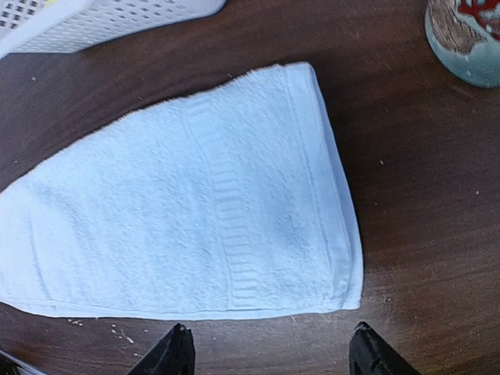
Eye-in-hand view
### On screen, is the towel at column 204, row 208 positioned down or up compared with the white perforated basket at column 89, row 17?
down

### In the camera image, which side of the hand is the white perforated basket at column 89, row 17 on: right or left?
left

### are the fingers sitting to the right of the towel at column 204, row 208? (yes/no)
yes

### If we drive the gripper forward 4cm, do the fingertips stop short of the point where they'd be even with the towel at column 204, row 208? (yes/no)
yes

